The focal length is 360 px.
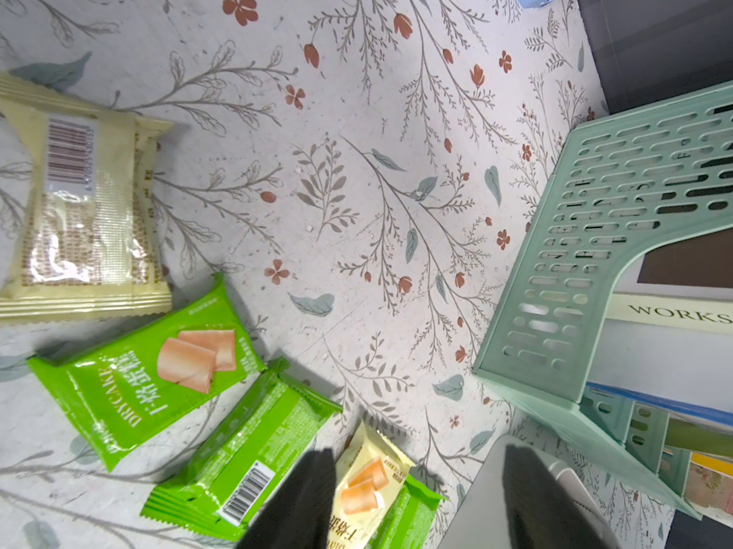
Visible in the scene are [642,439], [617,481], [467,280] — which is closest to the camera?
[467,280]

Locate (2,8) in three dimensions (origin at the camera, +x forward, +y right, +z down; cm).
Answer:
(15.3, -13.6, -9.5)

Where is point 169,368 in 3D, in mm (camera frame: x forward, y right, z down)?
(174, -85, 38)

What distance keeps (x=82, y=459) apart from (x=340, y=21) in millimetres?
244

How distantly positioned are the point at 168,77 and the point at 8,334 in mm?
119

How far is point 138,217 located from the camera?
0.163 metres

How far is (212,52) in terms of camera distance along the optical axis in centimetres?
18.7

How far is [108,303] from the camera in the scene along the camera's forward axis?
0.164 meters

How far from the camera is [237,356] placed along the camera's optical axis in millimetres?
188

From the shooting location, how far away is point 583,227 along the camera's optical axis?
0.274 metres

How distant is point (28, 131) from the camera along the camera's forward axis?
14.9 cm

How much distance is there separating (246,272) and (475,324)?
7.12 inches

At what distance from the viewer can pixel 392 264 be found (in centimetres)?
24.6

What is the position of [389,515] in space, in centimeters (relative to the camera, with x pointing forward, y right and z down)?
(24.1, 1.6, 14.7)

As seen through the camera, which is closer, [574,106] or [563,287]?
[563,287]

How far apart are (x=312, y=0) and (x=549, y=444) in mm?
404

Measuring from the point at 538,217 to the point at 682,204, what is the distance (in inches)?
4.41

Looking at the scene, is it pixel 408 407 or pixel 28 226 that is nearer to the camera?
pixel 28 226

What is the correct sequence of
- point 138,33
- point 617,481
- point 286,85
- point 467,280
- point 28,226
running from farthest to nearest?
point 617,481 → point 467,280 → point 286,85 → point 138,33 → point 28,226

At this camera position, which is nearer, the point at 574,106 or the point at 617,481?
the point at 574,106

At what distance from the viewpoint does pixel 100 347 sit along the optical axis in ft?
0.535

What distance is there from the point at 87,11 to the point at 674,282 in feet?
1.079

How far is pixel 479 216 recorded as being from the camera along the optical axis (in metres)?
0.286
